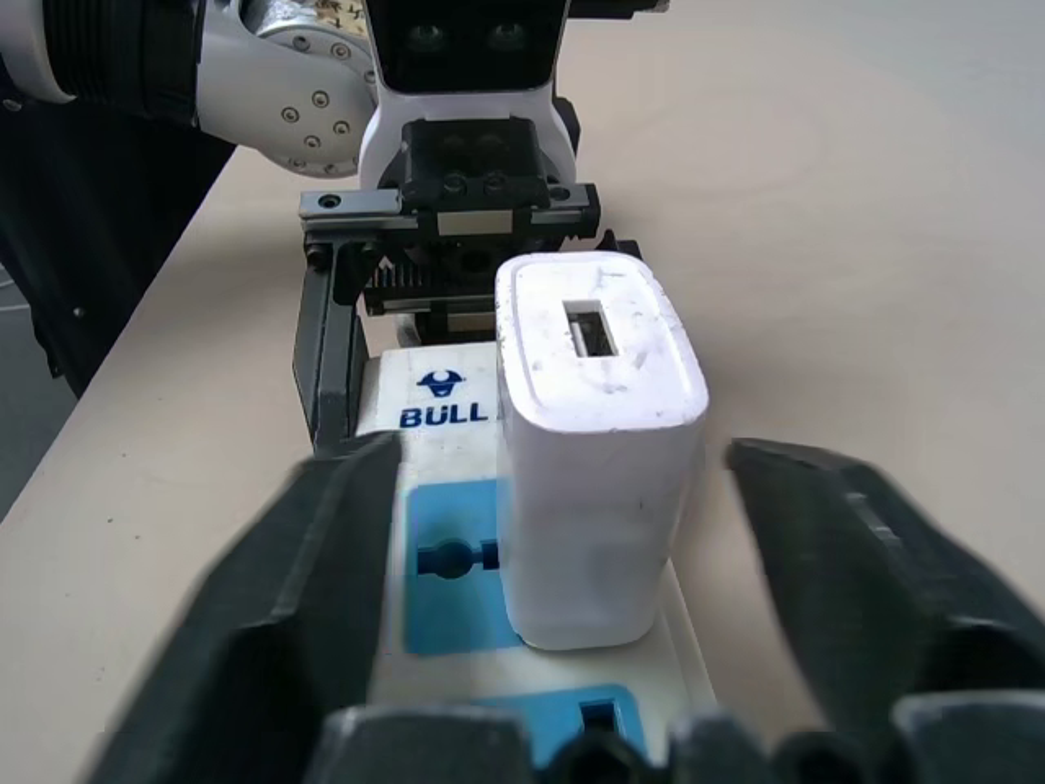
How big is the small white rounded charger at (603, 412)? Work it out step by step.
Physical span ≈ 6.8 cm
Opposite edges: (600, 251), (608, 645)
Span in pixels = √((608 − 600)² + (645 − 251)²) = 394 px
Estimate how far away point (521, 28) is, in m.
0.150
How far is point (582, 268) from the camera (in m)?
0.112
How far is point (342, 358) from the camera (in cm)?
15.0
